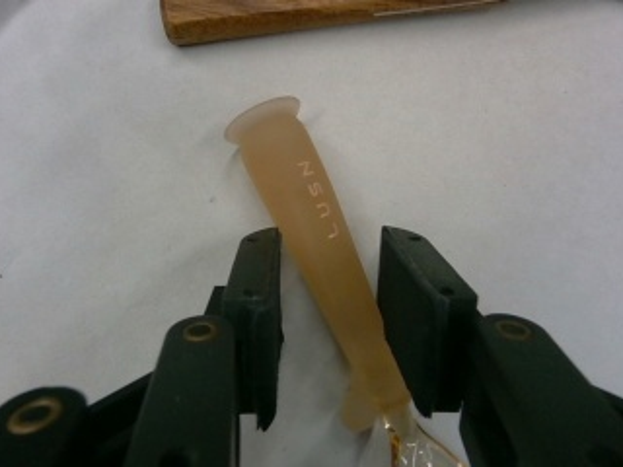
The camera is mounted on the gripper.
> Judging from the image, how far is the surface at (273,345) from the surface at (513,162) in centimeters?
9.2 centimeters
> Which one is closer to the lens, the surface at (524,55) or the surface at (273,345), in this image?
The surface at (273,345)
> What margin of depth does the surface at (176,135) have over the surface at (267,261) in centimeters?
3.3 centimeters
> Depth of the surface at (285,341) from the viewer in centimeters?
10.9 centimeters
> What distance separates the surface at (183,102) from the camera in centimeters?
11.7 centimeters
